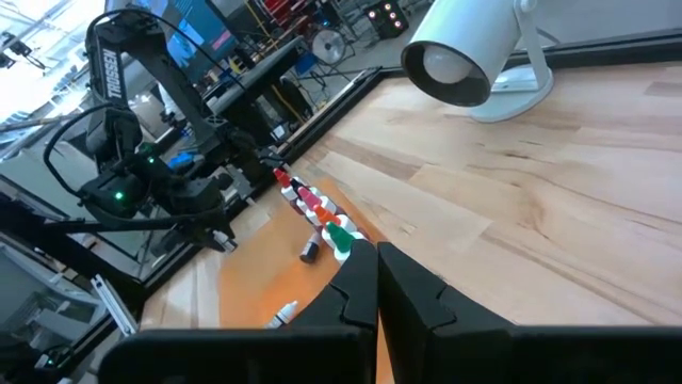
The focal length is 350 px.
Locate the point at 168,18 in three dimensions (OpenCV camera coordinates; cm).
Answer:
(-58.9, -59.5, 116.4)

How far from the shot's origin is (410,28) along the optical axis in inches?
162.86

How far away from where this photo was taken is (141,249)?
3.65m

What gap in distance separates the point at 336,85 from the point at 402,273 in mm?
4452

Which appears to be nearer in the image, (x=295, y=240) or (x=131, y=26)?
(x=295, y=240)

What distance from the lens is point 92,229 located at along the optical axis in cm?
66.0

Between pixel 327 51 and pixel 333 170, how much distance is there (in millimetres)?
4737

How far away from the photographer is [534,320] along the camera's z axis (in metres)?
0.24

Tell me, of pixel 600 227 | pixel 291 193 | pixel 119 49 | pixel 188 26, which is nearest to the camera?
pixel 600 227

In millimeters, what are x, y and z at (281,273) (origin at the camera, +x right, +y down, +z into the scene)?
(-84, 110, 482)

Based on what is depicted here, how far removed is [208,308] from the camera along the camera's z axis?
53.8cm

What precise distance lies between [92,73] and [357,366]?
688mm

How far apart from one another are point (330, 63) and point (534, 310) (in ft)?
16.83

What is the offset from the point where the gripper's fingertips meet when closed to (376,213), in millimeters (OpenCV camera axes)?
(33, 6, 336)

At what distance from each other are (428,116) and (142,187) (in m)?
0.45

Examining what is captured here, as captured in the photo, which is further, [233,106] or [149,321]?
[233,106]

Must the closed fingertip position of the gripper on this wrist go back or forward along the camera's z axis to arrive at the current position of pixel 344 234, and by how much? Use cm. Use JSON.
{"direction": "forward", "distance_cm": 15.1}

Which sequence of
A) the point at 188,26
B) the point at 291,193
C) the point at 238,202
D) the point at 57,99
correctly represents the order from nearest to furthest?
the point at 291,193 → the point at 238,202 → the point at 188,26 → the point at 57,99

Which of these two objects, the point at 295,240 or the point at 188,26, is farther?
the point at 188,26

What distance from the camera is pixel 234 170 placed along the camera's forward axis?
847 mm

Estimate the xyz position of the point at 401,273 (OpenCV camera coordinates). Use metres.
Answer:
(0.014, 0.019, 0.082)

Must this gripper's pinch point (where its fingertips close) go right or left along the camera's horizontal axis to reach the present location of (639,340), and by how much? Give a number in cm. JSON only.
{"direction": "right", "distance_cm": 2.0}

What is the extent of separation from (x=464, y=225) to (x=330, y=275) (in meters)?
0.17

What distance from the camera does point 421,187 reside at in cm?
42.7

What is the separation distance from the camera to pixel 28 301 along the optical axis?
1818 mm

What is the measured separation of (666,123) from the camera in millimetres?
284

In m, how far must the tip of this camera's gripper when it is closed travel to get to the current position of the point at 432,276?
0.03
